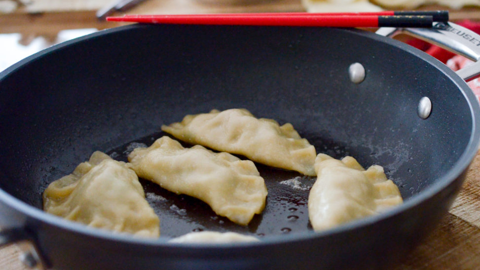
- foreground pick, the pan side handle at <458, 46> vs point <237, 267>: point <237, 267>
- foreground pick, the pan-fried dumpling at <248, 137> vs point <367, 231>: point <367, 231>
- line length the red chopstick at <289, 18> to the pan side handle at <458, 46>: 11.1 cm
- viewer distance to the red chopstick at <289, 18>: 54.4 cm
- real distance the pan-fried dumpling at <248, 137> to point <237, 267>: 17.1 cm
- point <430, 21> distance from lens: 52.8 cm
